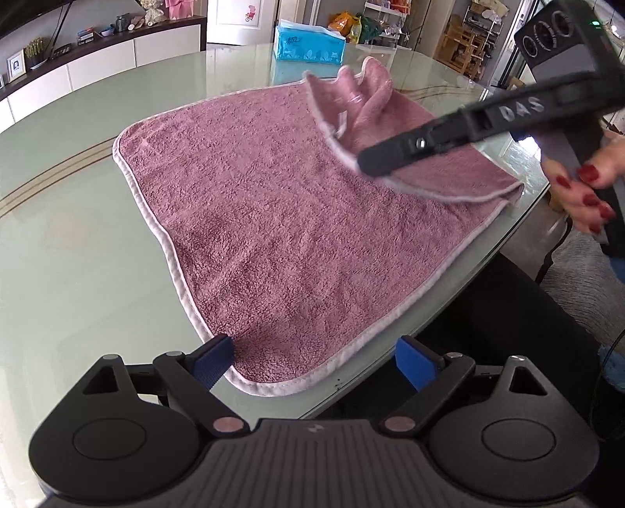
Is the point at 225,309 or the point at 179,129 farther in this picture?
the point at 179,129

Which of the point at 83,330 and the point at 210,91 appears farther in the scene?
the point at 210,91

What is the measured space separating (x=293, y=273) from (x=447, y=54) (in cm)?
398.3

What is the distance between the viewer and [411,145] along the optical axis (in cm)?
13.2

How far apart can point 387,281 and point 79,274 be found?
21.2 cm

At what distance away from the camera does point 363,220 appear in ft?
0.706

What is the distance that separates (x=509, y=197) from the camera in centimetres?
28.9

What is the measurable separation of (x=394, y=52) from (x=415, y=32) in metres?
2.926

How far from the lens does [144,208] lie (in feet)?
0.619

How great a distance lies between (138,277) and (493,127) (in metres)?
0.212

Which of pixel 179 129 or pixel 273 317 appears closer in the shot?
pixel 273 317

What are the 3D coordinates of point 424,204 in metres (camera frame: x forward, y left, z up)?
(0.242, -0.095, 0.058)

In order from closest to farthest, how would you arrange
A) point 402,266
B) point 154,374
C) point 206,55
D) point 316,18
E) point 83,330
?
point 154,374 → point 83,330 → point 402,266 → point 206,55 → point 316,18

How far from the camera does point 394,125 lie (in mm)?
321

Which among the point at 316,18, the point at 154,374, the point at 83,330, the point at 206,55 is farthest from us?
the point at 316,18

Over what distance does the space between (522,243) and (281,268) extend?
163.8cm

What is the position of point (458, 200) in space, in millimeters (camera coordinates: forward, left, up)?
(257, -139, 69)

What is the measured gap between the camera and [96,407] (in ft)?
0.170

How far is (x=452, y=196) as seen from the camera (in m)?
0.259

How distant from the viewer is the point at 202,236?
182 millimetres

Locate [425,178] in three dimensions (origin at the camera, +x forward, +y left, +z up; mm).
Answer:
(268, -108, 92)

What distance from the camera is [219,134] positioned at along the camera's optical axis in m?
0.252

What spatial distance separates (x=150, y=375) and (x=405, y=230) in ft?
0.649
